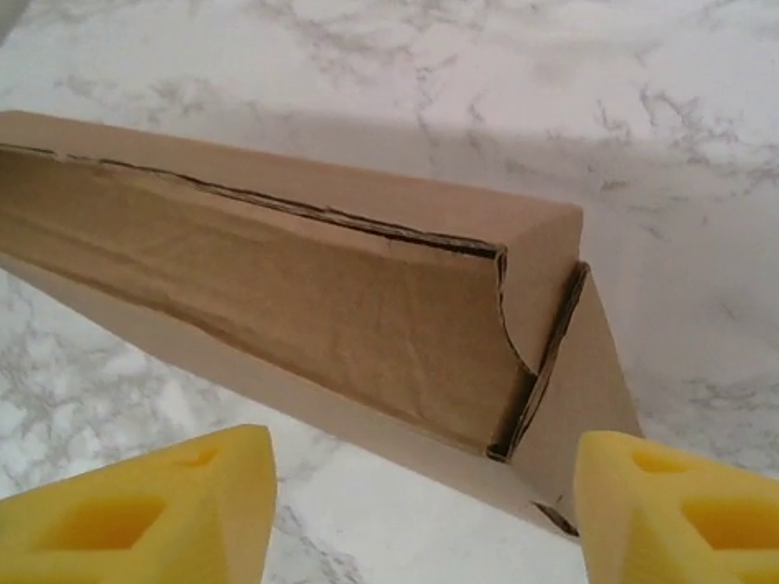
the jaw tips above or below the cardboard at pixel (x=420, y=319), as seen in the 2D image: below
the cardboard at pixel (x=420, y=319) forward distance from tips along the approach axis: 7.1 cm
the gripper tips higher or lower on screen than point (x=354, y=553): higher
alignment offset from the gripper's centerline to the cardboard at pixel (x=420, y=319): left 0.2 cm, down 2.4 cm
